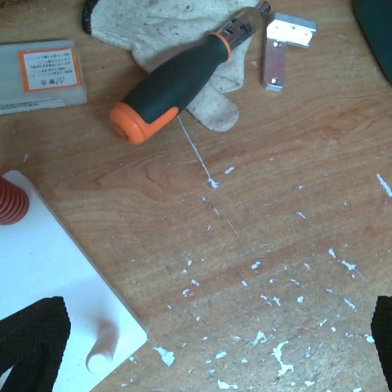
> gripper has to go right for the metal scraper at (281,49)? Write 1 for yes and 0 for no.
1
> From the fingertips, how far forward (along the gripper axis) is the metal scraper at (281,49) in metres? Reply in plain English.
Something like 0.267 metres.
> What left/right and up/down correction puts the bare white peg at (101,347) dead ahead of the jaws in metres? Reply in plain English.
Translate 0.066 metres to the left and 0.079 metres down.
